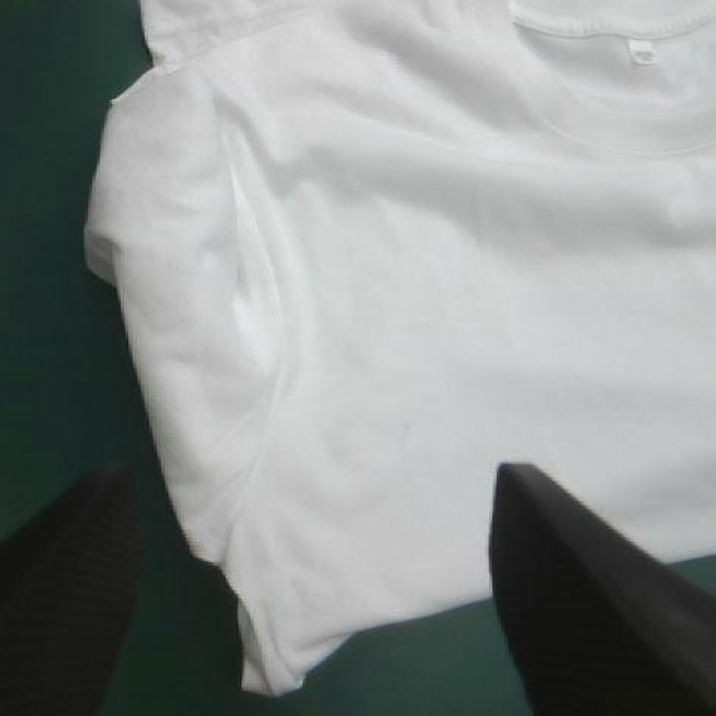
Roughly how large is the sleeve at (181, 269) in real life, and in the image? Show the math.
Actual size ~ 18.5 cm
Endpoints: (122, 96), (251, 474)
Apparent size = sqrt((251 - 122)**2 + (474 - 96)**2) = 399 px
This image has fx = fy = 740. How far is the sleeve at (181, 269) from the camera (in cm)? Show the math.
Depth = focal length * actual size / apparent size = 740 * 18.5 / 399 = 34.3 cm
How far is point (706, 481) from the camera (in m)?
0.338
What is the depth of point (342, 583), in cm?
31.2
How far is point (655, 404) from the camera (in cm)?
34.4
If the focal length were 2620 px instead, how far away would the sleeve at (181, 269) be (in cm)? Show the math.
Depth = focal length * actual size / apparent size = 2620 * 18.5 / 399 = 121.5 cm
